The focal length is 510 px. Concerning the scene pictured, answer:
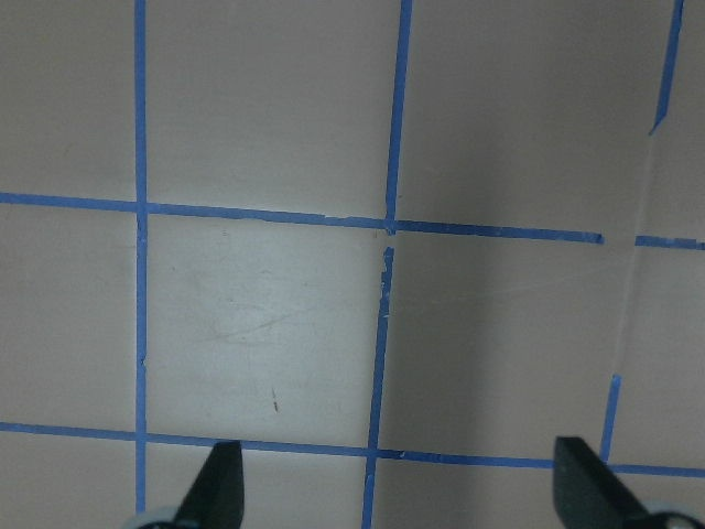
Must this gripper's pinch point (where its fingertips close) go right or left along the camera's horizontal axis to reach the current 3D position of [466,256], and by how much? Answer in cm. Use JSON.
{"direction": "right", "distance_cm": 9.5}

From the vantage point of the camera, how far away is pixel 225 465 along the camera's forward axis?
130 mm

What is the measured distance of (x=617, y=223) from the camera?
48.7 centimetres

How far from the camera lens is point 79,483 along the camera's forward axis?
0.539 meters

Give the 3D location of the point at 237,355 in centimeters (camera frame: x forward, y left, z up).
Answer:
(51.4, 11.9, -8.9)

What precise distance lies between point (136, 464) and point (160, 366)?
113 millimetres

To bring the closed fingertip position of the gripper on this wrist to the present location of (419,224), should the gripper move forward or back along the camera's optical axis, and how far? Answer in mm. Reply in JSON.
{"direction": "forward", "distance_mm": 329}

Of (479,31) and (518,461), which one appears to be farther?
(518,461)

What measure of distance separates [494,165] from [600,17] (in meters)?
0.159

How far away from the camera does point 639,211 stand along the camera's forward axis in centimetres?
48.5

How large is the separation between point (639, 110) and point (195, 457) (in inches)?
21.75

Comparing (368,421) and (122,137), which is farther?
(368,421)

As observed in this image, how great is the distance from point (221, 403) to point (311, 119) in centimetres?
29.7

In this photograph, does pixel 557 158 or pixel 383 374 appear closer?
pixel 557 158

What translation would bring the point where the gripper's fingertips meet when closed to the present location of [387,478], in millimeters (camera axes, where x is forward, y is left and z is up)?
(375, -21, -165)

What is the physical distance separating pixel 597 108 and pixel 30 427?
64.4 cm

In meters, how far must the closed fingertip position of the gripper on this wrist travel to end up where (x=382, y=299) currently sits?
0.343

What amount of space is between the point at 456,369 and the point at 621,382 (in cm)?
16.7

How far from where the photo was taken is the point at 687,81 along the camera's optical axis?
1.523ft

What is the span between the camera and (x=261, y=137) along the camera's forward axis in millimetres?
477

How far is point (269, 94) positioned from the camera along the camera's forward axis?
1.542 feet

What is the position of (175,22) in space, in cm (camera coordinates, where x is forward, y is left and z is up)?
(46.0, 16.2, 22.0)

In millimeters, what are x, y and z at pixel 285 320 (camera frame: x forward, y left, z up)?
(507, 69, -53)

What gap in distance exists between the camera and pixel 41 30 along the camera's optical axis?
46.2cm

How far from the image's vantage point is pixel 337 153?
479 millimetres
